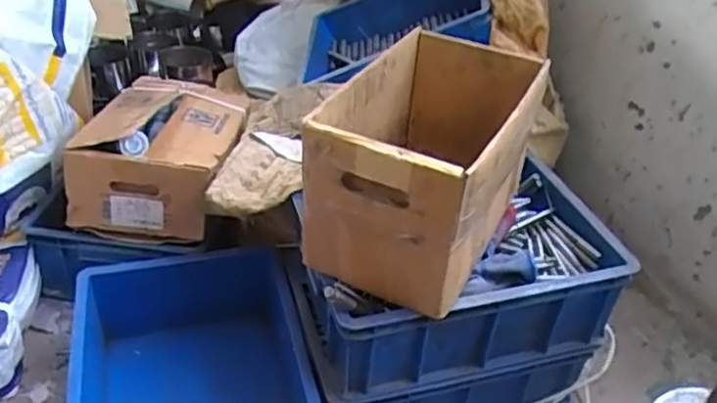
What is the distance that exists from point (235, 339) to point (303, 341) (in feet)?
0.432

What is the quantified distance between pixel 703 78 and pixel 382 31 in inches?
25.69

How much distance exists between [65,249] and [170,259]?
0.175m

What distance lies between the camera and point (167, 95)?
114.5cm

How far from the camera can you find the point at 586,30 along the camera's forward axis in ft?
4.331

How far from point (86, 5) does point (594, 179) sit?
3.531 ft

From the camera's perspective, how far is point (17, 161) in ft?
3.280

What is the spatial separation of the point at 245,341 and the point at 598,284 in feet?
1.634

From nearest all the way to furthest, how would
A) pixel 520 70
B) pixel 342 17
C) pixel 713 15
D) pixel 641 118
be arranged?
1. pixel 520 70
2. pixel 713 15
3. pixel 641 118
4. pixel 342 17

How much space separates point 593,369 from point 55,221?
2.728 feet

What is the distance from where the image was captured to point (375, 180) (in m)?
0.660

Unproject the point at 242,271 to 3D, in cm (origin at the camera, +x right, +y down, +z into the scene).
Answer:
(-17.0, 10.3, 94.9)

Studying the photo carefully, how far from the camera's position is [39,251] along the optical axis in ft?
3.349

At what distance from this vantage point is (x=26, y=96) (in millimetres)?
1016

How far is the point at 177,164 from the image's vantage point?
0.976 m

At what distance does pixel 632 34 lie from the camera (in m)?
1.202

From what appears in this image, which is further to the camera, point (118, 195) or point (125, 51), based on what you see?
point (125, 51)

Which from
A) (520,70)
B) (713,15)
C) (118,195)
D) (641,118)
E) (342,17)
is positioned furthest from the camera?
(342,17)

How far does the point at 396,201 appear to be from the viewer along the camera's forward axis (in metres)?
0.663

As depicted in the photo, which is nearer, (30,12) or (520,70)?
(520,70)

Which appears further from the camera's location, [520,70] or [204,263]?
[204,263]

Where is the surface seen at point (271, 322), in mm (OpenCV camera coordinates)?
(-125, 174, 930)

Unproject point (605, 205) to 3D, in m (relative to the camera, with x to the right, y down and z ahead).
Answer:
(0.521, 0.009, 1.362)
